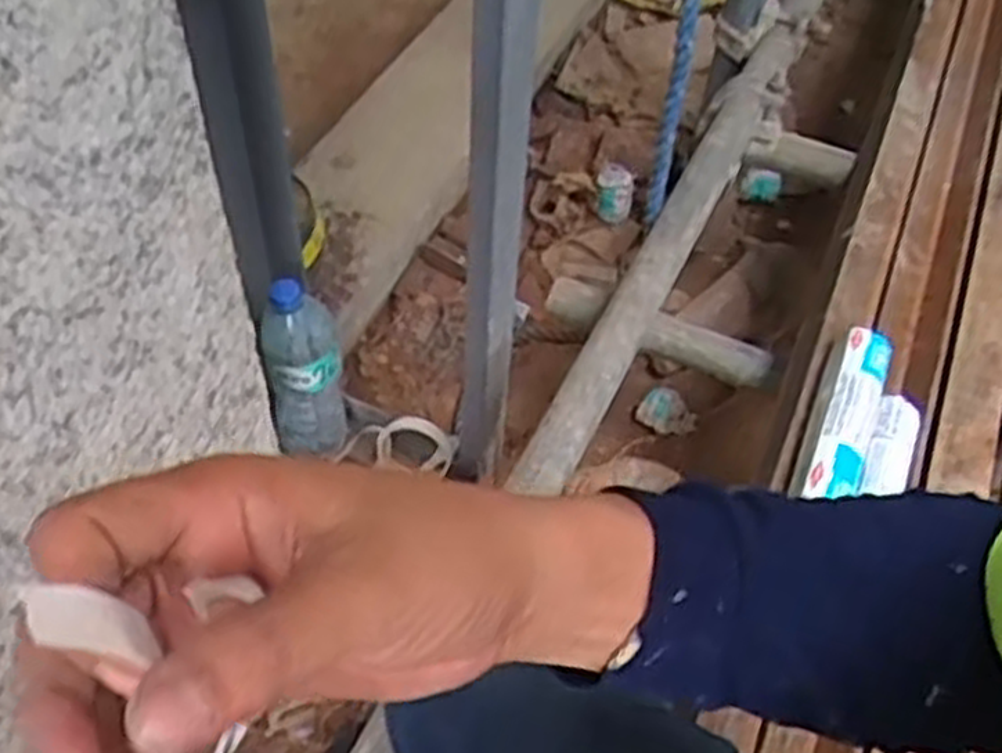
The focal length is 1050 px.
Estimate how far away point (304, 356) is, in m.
1.098
